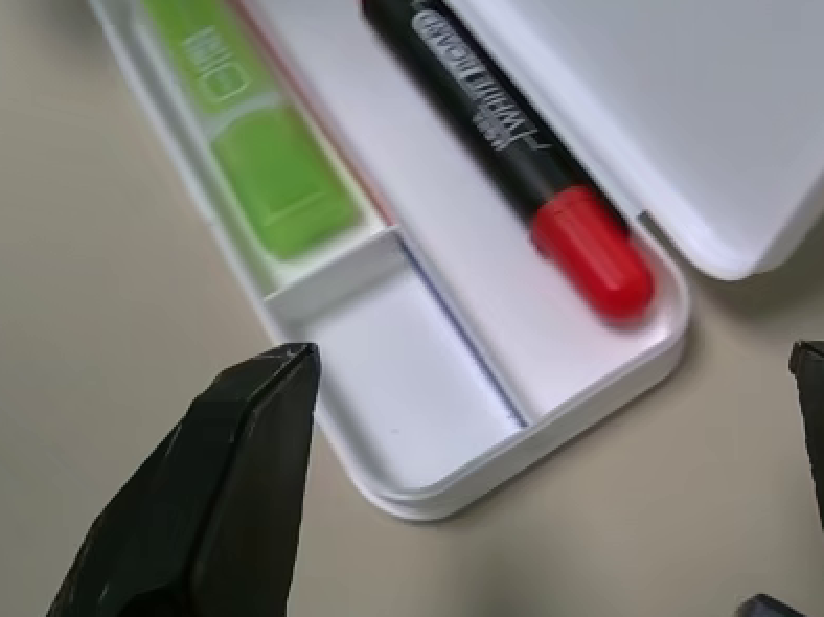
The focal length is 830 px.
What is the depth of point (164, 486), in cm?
8.5
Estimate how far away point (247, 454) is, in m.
0.09
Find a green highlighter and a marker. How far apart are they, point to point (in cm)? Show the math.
Green highlighter: pixel (298, 201), depth ≈ 20.3 cm
Marker: pixel (576, 226), depth ≈ 19.1 cm
Difference across the image ≈ 6.8 cm
Depth difference = 20.3 − 19.1 = 1.2 cm
Straight-line distance = √(difference across the image² + depth difference²) = √(6.8² + 1.2²) = 6.9 cm
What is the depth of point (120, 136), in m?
0.23
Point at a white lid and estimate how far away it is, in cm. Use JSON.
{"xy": [720, 11], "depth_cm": 15.5}
